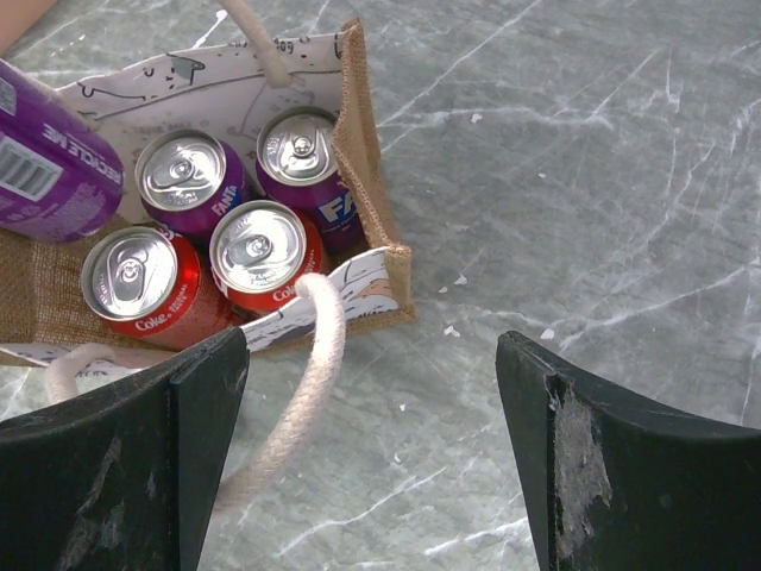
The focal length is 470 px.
What forward distance along the tool axis separates the fingertips from the purple can located at (62, 175)? (in mm) Along where the gripper points, the separation between its tips and the purple can located at (62, 175) is 94 millimetres.
From the wrist camera, does the cream loop handle located at (297, 422) show up left or right of the gripper? Relative to the end effector, the cream loop handle located at (297, 422) falls on the left.
From the tips of the fingers, how far is it to the bag located at (170, 92)? (in mm) Distance from the fingertips to the bag located at (170, 92): 201 millimetres.
Looking at the image, how far left or right of the fingertips is the purple can located at (62, 175)? (in mm) To be in line with the purple can located at (62, 175), the fingertips should slide 151 millimetres left.
How far apart are the fingertips and the red cola can located at (149, 286)? (in mm) Right now, the red cola can located at (149, 286) is 165 millimetres from the gripper tips.
